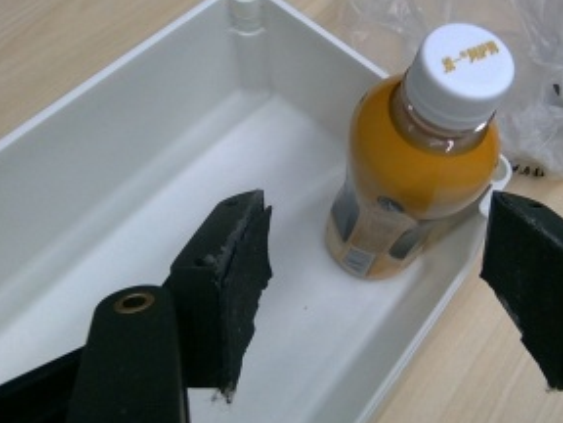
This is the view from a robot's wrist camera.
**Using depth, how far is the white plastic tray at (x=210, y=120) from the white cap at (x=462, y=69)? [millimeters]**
213 mm.

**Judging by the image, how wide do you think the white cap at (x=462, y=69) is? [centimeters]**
2.8 cm.

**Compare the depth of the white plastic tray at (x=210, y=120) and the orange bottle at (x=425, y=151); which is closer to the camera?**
The orange bottle.

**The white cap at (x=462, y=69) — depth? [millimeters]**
123 mm.

